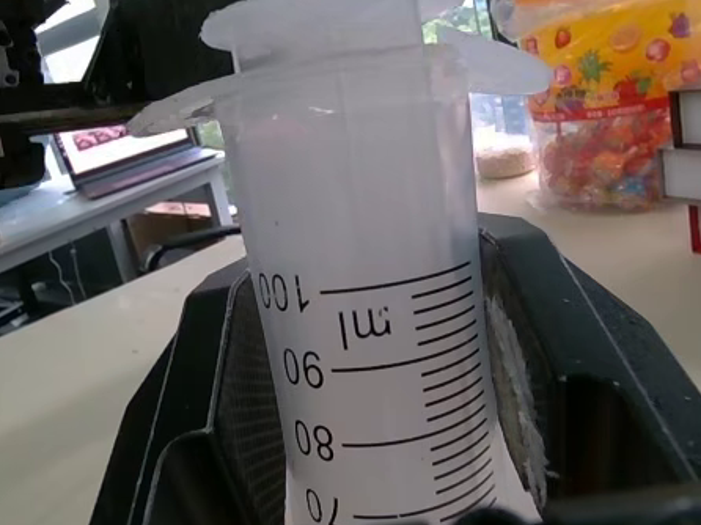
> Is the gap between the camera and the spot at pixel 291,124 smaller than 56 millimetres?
No.
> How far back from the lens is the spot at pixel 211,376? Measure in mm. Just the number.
67
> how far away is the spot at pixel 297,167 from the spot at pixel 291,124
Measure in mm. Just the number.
5
